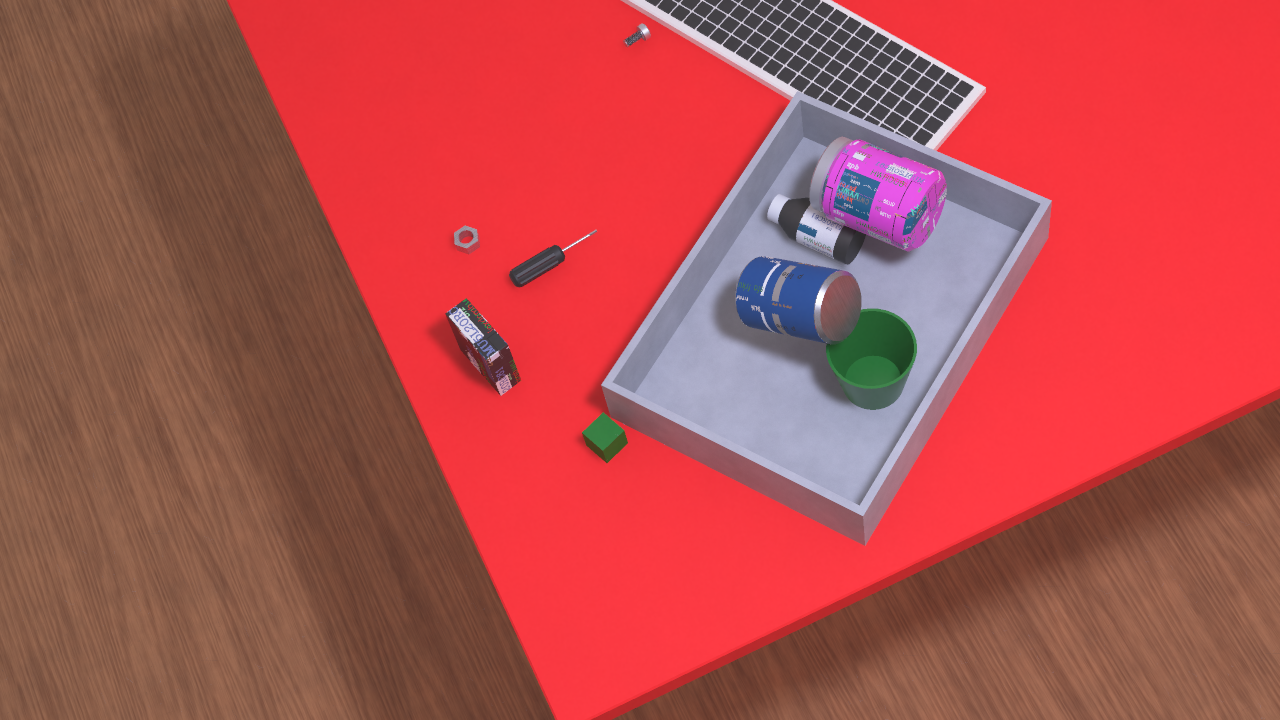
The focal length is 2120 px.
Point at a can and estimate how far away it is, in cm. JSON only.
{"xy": [798, 299], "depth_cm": 208.4}
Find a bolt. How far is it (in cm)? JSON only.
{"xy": [638, 35], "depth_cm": 241.5}
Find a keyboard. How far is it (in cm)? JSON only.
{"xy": [827, 60], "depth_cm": 236.2}
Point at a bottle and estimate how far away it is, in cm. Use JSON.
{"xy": [815, 229], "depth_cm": 223.0}
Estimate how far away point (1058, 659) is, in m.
2.80
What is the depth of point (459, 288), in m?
2.30
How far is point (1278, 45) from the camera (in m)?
2.32
